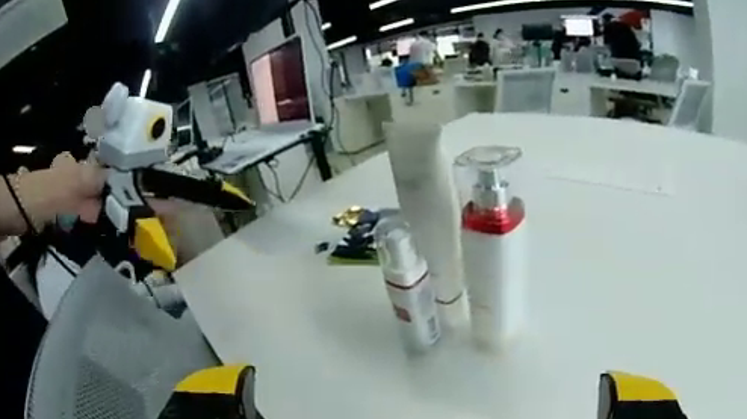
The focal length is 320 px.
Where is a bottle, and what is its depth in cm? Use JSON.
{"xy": [493, 215], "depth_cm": 19.9}
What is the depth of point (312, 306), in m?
0.352
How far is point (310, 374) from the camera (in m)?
0.262
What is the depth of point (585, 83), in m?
2.009
